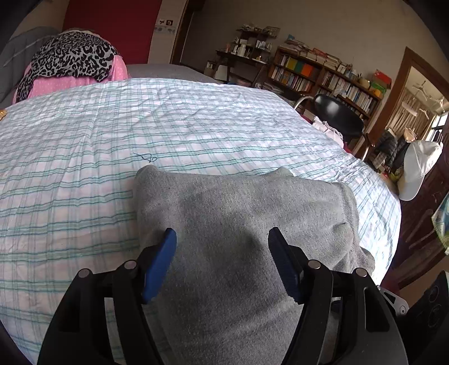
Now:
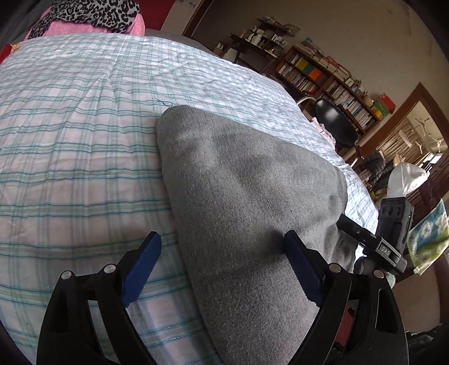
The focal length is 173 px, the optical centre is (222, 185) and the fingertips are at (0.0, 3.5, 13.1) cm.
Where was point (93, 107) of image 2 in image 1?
[76, 178]
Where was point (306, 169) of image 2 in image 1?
[294, 210]
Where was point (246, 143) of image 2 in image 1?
[215, 202]
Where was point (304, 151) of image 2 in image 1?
[293, 184]
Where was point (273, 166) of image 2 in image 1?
[248, 224]
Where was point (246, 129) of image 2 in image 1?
[216, 182]
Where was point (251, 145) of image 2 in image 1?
[220, 203]
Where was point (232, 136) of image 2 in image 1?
[199, 196]
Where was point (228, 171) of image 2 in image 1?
[195, 243]
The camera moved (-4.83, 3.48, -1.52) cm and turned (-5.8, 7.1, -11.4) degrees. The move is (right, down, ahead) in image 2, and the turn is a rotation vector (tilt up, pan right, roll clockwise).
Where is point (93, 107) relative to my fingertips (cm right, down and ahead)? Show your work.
Match in image 1: (76, 178)
Lens distortion: too large to triangulate
Depth ≈ 16.5 cm
Right of the camera ≈ -17.1 cm
Down from the camera ≈ -10.3 cm
From the fingertips = (right, down, depth) - fingertips = (-17.1, -10.3, 16.5) - (0.0, 3.5, 13.1) = (-17.1, -13.8, 3.4) cm
Between the fingers? no
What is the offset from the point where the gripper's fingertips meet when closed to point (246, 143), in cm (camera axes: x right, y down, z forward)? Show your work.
Match in image 1: (215, 202)
Lens distortion: small
With the camera's turn undone = (215, 202) rotated by (5.8, -7.1, 11.4) degrees = (192, 181)
Shift in x = 192 - 246 = -54 px
Pixels from centre = 192 - 222 = -30 px
Depth = (focal length × move right - pixels from centre × move ahead) / shift = (173 × (-4.83) - (-30) × (-1.52)) / (-54) = (-835.59 - 45.6) / (-54) = -881.19 / (-54) = 16.3 cm
Right of the camera = (x - centre x) × depth / focal length = (246 - 222) × 16.3 / 173 = 2.3 cm
Down from the camera = (y - centre y) × depth / focal length = (143 - 185) × 16.3 / 173 = -4.0 cm
From the fingertips = (right, down, depth) - fingertips = (2.3, -4.0, 16.3) - (0.0, 3.5, 13.1) = (2.3, -7.5, 3.2) cm
Between the fingers? no
